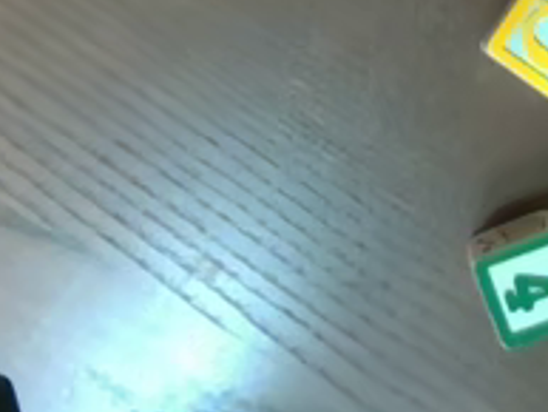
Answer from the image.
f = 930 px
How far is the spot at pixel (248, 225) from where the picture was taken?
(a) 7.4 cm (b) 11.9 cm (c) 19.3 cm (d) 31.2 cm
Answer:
d
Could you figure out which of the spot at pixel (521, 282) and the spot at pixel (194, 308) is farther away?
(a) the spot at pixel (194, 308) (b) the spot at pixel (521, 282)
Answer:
a
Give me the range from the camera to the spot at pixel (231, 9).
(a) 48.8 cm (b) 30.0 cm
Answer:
b
